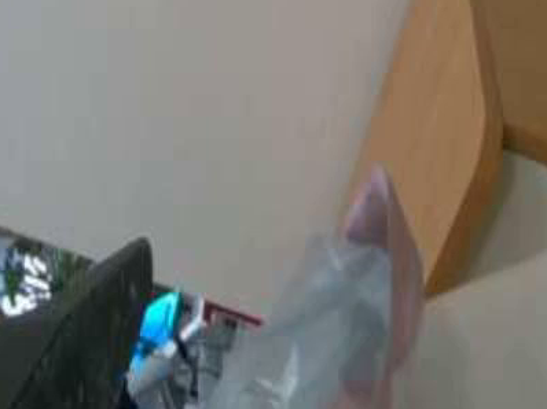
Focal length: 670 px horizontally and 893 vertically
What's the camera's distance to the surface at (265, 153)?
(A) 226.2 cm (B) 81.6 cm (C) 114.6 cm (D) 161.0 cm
(B) 81.6 cm
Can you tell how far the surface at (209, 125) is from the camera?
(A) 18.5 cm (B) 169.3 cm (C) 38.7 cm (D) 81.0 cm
(D) 81.0 cm
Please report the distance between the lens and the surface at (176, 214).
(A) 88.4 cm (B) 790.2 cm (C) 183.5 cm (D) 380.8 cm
(A) 88.4 cm
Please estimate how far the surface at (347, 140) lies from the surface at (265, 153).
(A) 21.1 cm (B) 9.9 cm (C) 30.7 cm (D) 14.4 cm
(B) 9.9 cm
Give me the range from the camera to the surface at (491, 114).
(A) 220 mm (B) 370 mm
(B) 370 mm
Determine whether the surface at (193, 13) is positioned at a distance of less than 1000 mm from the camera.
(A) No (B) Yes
(B) Yes
